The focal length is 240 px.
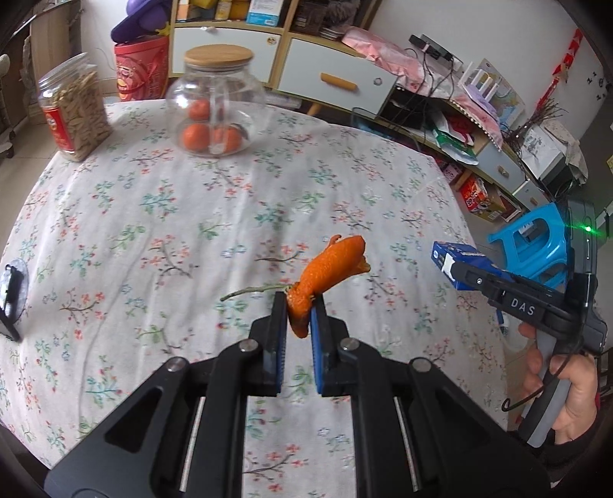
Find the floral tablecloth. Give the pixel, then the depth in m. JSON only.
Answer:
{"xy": [191, 214], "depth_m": 0.227}

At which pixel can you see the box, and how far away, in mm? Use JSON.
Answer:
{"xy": [450, 261], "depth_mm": 209}

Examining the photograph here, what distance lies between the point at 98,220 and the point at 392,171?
0.437m

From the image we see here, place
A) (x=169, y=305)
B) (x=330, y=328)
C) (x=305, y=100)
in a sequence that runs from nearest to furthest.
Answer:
(x=330, y=328) < (x=169, y=305) < (x=305, y=100)

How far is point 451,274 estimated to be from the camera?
19.9 centimetres

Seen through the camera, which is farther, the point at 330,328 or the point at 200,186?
the point at 200,186

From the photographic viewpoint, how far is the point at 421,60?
605 millimetres

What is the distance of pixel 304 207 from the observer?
0.276m

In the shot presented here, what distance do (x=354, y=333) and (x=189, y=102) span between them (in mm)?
302

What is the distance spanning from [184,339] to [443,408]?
0.608 ft

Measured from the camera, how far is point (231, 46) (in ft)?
0.701

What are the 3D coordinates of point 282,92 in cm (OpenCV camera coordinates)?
(-5.1, -50.9, 69.2)

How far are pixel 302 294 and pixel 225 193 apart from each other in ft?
0.607

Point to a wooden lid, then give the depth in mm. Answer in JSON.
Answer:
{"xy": [218, 56], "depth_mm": 190}

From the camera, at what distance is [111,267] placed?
173 mm

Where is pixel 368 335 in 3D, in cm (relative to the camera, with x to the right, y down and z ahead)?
(7.1, 9.5, 21.6)

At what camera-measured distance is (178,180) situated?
24.3 cm

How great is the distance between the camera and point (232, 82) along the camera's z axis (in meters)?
0.210

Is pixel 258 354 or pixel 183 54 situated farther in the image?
pixel 183 54

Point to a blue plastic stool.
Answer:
[533, 244]

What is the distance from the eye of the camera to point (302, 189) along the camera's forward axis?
0.290m
